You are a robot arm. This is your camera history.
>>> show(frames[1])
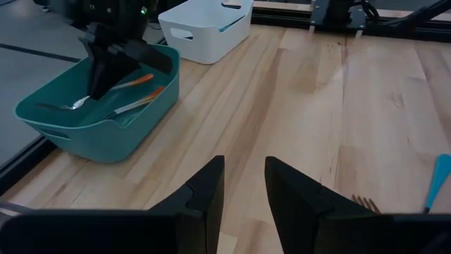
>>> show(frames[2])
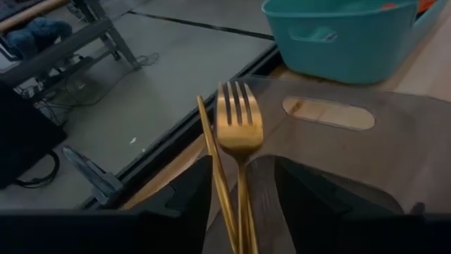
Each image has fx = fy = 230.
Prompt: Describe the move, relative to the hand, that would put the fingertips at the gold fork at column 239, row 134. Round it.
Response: Left by 0 centimetres / up by 1 centimetre / forward by 2 centimetres.

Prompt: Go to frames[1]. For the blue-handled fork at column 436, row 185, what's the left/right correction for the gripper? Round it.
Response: Right by 23 centimetres.

